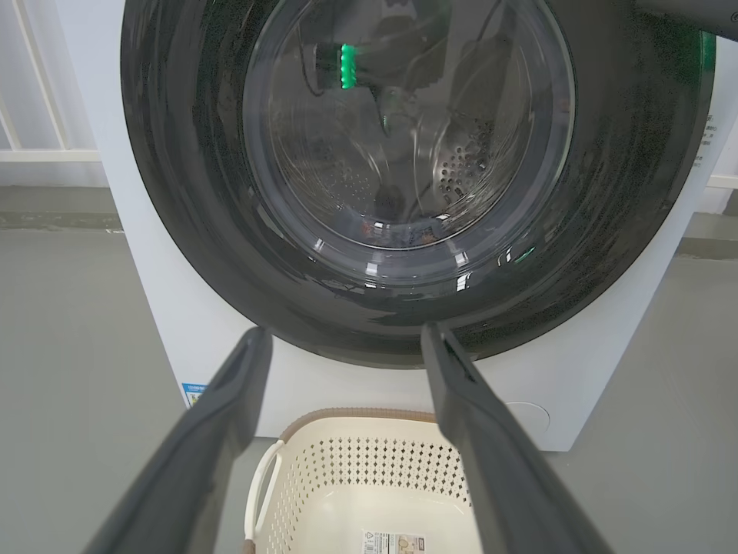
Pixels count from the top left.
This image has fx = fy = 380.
Estimate the distance from the camera to point column 372, row 482. Round it.
Answer:
21 inches.
Work out how far point column 310, row 48 is from the steel drum at column 458, row 161. Round it.
Answer:
7 inches.
Can you measure point column 616, row 251 to point column 52, row 465? Round it.
Answer:
31 inches.
closer to camera: point column 52, row 465 or the steel drum at column 458, row 161?
Answer:
The steel drum at column 458, row 161.
Report the depth value at point column 614, row 275. Round it.
Answer:
14 inches.
Checking: how far is point column 183, row 211 from point column 614, row 275? Round it.
Answer:
16 inches.
Need the closer of point column 211, row 47 and point column 616, row 251 to the camera.
Answer:
Point column 211, row 47.
